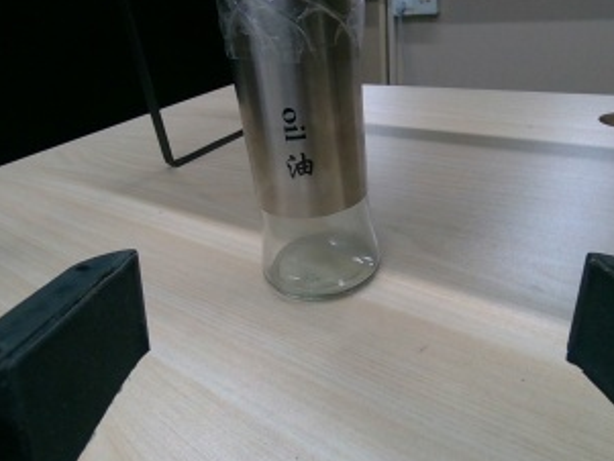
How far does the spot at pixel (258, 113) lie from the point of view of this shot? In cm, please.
It's about 18.6 cm away.
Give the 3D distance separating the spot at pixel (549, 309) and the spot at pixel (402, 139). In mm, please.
They're about 246 mm apart.
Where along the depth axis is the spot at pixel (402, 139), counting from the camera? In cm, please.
The camera is 41.6 cm from the spot at pixel (402, 139).
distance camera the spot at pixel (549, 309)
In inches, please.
The depth is 8.0 in.
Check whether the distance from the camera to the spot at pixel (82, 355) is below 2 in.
no
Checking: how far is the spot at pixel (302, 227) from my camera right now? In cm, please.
About 21.0 cm from the camera.
